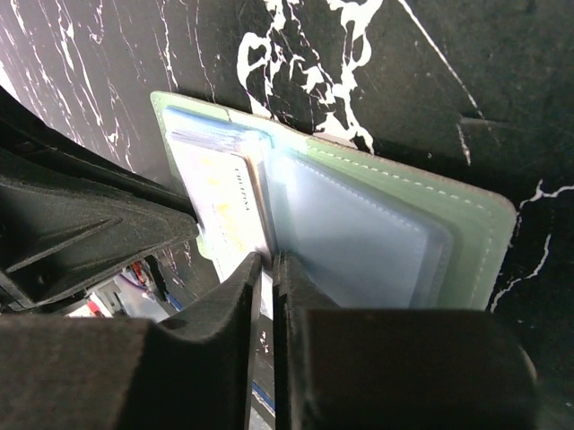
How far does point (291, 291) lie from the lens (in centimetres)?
9.6

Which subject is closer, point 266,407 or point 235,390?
point 235,390

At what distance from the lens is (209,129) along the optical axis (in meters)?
0.146

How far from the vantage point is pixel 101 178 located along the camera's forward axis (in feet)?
0.532

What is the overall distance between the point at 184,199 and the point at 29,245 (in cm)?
7.0

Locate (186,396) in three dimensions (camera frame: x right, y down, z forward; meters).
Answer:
(-0.012, 0.022, 0.043)

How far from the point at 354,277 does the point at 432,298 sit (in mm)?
28

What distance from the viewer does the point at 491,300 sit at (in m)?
0.092

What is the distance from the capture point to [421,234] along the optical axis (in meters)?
0.093

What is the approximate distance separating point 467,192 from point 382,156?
0.080ft

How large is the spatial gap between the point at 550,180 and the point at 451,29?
36 millimetres

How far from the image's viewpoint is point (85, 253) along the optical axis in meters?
0.165

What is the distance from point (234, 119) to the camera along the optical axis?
138 millimetres

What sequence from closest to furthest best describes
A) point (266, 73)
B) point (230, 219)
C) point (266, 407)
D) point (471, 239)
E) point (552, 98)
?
point (552, 98), point (471, 239), point (266, 73), point (230, 219), point (266, 407)

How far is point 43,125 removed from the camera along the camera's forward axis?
0.160m

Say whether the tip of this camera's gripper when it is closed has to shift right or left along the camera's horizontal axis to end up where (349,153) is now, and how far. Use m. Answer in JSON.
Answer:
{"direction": "right", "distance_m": 0.026}

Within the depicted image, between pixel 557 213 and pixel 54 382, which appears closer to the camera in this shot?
pixel 54 382

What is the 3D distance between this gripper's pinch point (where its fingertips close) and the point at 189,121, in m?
0.069

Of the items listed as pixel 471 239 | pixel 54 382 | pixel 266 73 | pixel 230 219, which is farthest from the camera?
pixel 230 219

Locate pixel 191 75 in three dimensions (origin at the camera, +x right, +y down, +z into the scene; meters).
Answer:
(-0.040, -0.060, 0.147)

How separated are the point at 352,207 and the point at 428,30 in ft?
0.171

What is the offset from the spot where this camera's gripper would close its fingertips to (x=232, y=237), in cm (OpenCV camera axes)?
(-1.8, -0.8, 1.8)

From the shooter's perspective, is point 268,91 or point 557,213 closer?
point 557,213

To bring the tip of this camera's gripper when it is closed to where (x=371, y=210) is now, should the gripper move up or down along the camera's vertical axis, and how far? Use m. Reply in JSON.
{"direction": "up", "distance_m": 0.019}

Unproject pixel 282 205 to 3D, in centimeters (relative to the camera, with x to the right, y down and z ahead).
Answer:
(-0.2, -0.5, 13.7)

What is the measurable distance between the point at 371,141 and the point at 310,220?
0.041m

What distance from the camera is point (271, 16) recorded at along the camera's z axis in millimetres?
101
